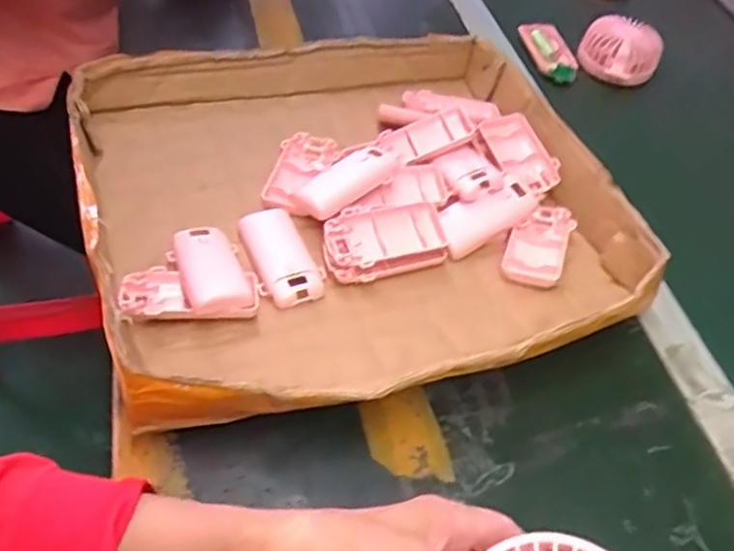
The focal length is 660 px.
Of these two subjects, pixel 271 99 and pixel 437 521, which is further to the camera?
pixel 271 99

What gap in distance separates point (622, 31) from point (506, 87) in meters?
0.187

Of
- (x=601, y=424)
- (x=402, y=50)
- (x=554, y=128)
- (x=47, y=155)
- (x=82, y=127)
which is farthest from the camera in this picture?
(x=47, y=155)

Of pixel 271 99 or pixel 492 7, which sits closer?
pixel 271 99

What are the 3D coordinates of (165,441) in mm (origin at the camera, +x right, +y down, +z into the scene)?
(-126, 104, 416)

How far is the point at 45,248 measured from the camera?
1.370 metres

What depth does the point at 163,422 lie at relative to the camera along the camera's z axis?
1.302 feet

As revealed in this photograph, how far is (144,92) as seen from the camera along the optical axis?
58.4 cm

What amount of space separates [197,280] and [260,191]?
93mm

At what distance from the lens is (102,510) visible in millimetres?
304

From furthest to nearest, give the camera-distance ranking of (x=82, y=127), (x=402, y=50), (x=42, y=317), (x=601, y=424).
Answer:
1. (x=42, y=317)
2. (x=402, y=50)
3. (x=82, y=127)
4. (x=601, y=424)

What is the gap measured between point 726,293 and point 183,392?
846 mm

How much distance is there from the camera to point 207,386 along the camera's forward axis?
14.86 inches

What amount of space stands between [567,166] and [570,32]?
43.5 cm

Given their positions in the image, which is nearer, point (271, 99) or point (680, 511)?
point (680, 511)

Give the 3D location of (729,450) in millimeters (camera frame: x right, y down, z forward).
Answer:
(252, 122, 462)

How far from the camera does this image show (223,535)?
295 mm

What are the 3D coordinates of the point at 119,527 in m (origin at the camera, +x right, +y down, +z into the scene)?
(-0.111, 0.113, 0.297)

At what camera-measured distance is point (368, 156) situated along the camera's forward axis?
566 millimetres

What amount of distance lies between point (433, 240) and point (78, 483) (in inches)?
12.21

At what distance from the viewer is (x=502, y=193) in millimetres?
558

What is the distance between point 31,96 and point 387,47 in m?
0.431

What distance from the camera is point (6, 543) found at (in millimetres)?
290
